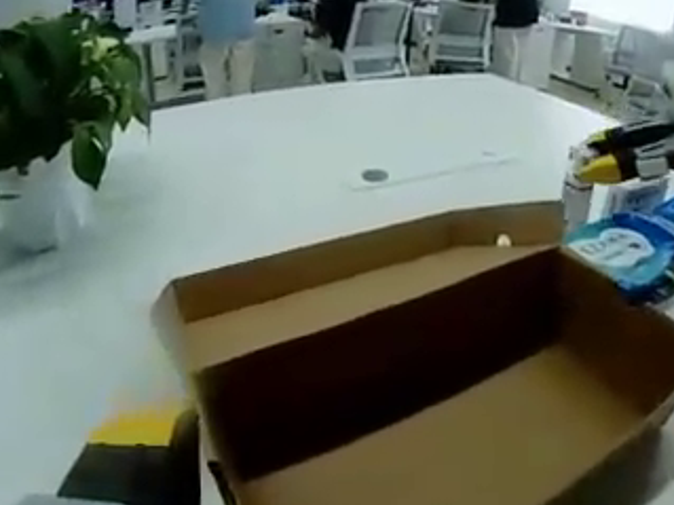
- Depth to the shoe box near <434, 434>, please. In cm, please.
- 29.1 centimetres
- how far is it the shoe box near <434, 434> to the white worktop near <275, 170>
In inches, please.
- 19.2 inches
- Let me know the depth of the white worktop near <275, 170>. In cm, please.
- 67.5 centimetres
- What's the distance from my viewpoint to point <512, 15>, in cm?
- 294.9 centimetres
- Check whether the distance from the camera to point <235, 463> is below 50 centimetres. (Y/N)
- Y
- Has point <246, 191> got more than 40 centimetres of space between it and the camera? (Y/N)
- Y
